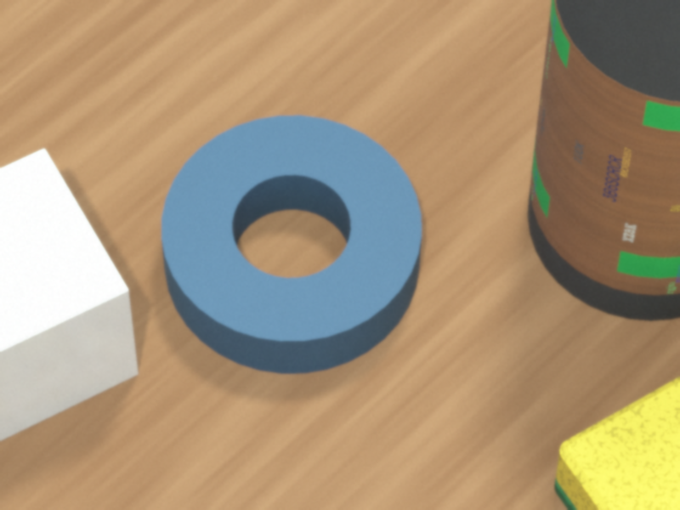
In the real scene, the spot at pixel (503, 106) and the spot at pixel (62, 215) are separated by 14.3 cm, point to point.
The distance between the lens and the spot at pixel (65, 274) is 77.7 cm.
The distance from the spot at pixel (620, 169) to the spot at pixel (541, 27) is 11.9 cm.
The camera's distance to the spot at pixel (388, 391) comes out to 81.6 cm.
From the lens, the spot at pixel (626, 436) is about 78.1 cm away.
